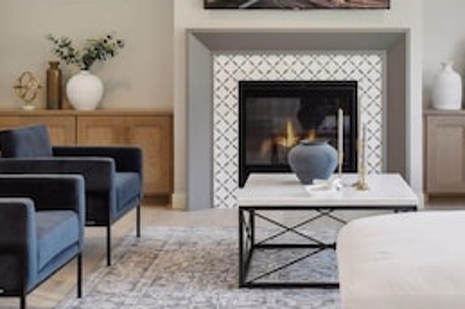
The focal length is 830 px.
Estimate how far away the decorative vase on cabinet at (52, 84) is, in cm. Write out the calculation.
Edge pixels: (54, 60), (54, 109)
Actual size: about 40.1 cm
Size in pixels = 109 - 60 = 49 px
Depth = focal length * actual size / size in pixels = 830 * 40.1 / 49 = 679.2 cm
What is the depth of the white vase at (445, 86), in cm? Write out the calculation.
Edge pixels: (447, 62), (447, 110)
Actual size: about 38.1 cm
Size in pixels = 110 - 62 = 48 px
Depth = focal length * actual size / size in pixels = 830 * 38.1 / 48 = 658.8 cm
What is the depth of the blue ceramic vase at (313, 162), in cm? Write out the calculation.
Edge pixels: (288, 162), (338, 162)
Actual size: about 26.3 cm
Size in pixels = 338 - 288 = 50 px
Depth = focal length * actual size / size in pixels = 830 * 26.3 / 50 = 436.6 cm
